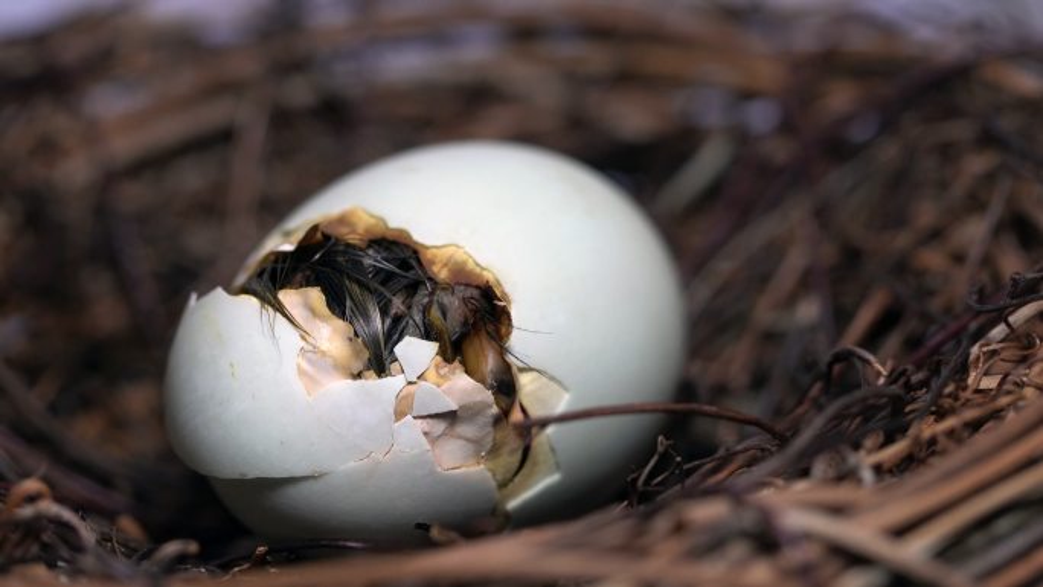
Tell me how far into the scene the egg located at (429, 348) sits, measured from the camera.
a: 18.6 centimeters
b: 38.0 centimeters
c: 77.5 centimeters
=> a
how far the cracked eggshell located at (548, 285) from the egg located at (429, 348)
=> 1.7 centimeters
What's the depth of the thin brown stick located at (656, 407) in this frame?
a: 28.1 centimeters
b: 8.0 centimeters
c: 18.5 centimeters
d: 12.2 centimeters
=> c
